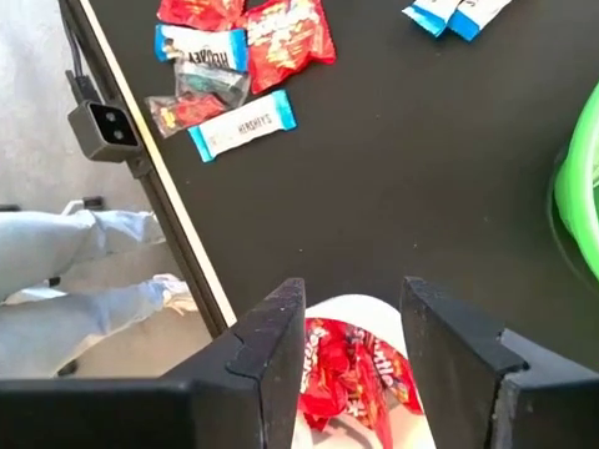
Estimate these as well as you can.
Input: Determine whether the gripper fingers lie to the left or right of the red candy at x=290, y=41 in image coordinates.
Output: Right
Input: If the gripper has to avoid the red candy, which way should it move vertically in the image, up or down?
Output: Down
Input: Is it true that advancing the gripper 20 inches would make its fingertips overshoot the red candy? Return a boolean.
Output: True
